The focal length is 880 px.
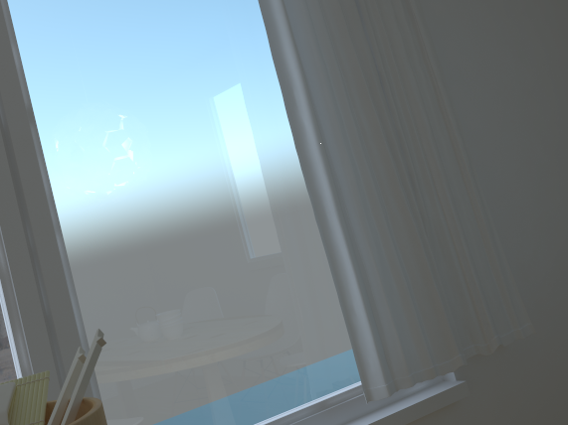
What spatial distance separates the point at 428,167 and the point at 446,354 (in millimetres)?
657

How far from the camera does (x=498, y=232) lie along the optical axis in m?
3.47

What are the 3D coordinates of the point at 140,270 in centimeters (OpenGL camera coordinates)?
(-44, -18, -273)

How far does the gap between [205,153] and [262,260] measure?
41 cm

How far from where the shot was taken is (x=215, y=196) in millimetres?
2915

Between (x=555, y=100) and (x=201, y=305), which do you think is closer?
(x=201, y=305)

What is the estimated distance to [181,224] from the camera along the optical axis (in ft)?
9.29

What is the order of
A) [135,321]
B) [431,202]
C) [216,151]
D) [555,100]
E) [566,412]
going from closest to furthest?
[135,321] < [216,151] < [431,202] < [566,412] < [555,100]

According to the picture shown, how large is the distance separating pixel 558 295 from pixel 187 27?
5.94 feet

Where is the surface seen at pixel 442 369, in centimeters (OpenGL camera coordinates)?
(52, -52, -304)

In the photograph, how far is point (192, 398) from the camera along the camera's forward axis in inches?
109

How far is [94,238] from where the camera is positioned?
266 cm

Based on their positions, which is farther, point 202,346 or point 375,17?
point 375,17

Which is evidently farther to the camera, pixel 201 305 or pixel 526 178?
pixel 526 178

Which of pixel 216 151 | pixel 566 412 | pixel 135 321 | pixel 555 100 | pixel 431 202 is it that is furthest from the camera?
pixel 555 100

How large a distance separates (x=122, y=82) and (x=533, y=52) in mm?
1873

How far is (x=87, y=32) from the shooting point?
2744 millimetres

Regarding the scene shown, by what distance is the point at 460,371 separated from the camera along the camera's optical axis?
3250 millimetres

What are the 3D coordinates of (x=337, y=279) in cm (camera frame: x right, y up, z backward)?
(18, -22, -297)

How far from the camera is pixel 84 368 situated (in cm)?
123

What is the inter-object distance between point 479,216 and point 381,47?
0.72m

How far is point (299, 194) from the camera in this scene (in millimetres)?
3103

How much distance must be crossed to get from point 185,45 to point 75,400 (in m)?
1.95
